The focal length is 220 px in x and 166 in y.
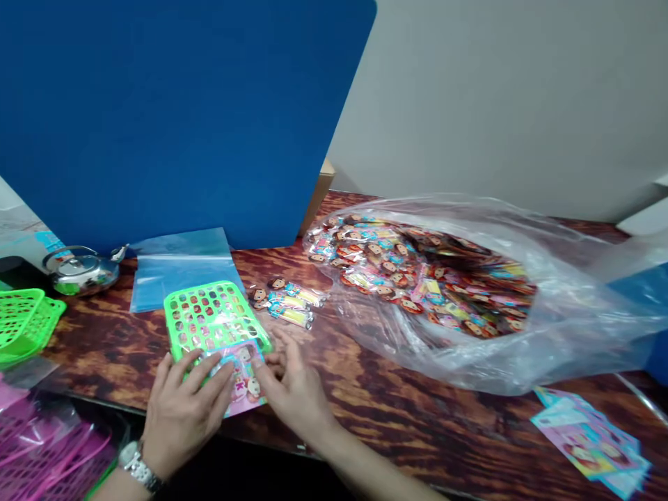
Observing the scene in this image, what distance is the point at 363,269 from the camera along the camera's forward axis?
67.7 cm

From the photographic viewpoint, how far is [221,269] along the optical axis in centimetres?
53.2

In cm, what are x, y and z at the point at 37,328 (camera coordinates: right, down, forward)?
(-49.8, 18.7, 23.2)

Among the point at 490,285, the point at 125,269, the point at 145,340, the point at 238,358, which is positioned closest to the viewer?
the point at 238,358

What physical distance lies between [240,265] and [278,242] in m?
0.152

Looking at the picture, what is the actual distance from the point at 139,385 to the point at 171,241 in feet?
1.337

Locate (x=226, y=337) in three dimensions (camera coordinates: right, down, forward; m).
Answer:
(-0.164, 0.187, 0.317)

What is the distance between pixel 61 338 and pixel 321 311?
54.0 cm

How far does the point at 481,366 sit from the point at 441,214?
514 mm

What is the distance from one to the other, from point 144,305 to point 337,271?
1.654ft

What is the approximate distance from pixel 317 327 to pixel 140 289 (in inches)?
16.67

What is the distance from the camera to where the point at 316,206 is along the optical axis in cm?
63.9

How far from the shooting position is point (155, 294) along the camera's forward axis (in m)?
0.401

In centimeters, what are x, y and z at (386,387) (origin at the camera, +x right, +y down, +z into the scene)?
(8.5, 32.5, 45.1)

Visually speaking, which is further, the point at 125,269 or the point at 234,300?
the point at 125,269

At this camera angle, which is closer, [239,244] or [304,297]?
[304,297]

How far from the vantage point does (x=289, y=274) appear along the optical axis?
59.8 cm

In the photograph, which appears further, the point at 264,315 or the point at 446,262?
the point at 446,262

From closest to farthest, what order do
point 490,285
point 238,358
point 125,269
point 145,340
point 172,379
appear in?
1. point 172,379
2. point 238,358
3. point 145,340
4. point 125,269
5. point 490,285

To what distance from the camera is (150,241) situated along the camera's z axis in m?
0.461

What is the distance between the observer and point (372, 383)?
0.446 m

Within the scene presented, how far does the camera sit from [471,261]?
0.729 m

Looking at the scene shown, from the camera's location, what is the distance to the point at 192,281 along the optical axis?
46.5cm
